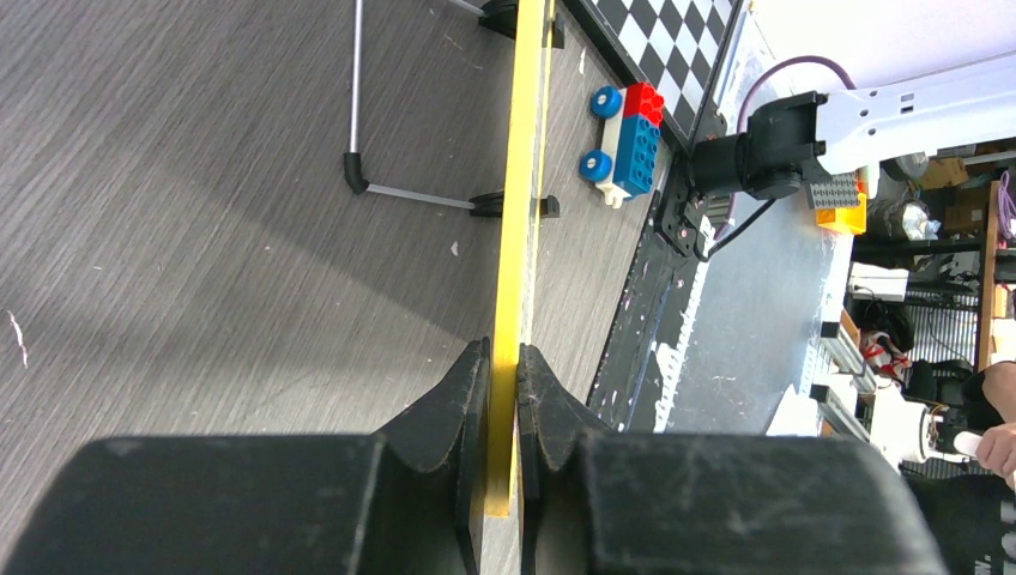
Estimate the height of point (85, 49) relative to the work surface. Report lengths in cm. Its height is 0.0cm.
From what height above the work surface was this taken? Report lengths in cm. The camera is at 31.4cm.
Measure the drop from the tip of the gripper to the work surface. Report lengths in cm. I'd estimate 19.9cm.
